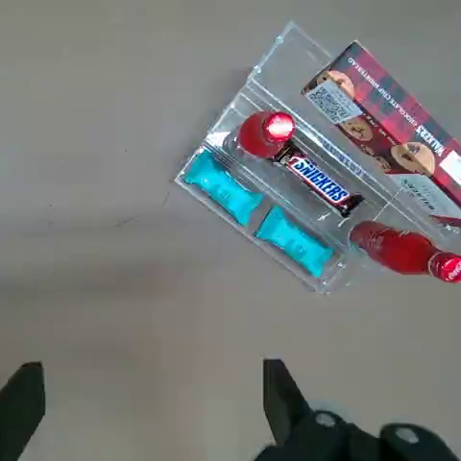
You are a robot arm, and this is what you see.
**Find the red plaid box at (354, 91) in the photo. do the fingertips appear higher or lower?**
lower

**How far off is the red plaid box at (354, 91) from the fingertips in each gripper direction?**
7.1 inches right / 6.6 inches up / 8.9 inches forward

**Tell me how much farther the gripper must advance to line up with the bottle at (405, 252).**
approx. 10.4 inches

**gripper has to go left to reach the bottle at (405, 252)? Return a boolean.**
false

